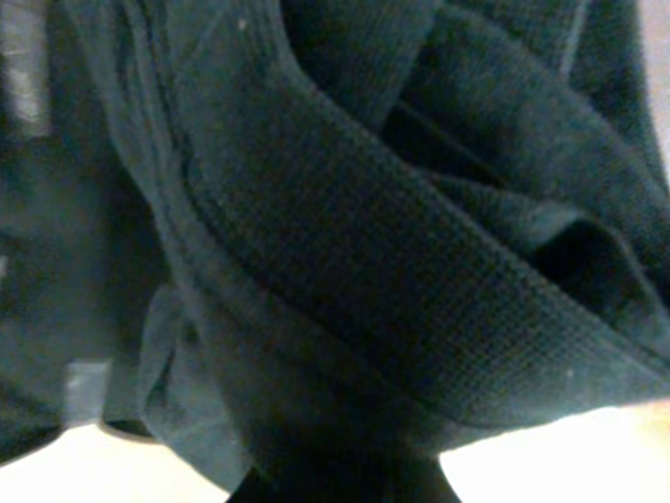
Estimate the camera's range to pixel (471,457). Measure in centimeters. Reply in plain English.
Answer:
Roughly 28.7 centimetres from the viewpoint.
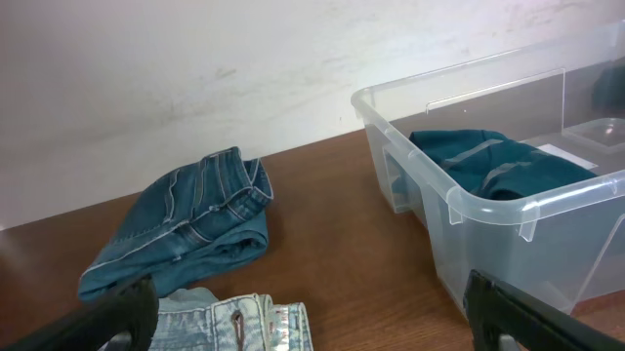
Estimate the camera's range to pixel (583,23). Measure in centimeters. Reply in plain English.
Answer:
Roughly 62.4 centimetres from the viewpoint.
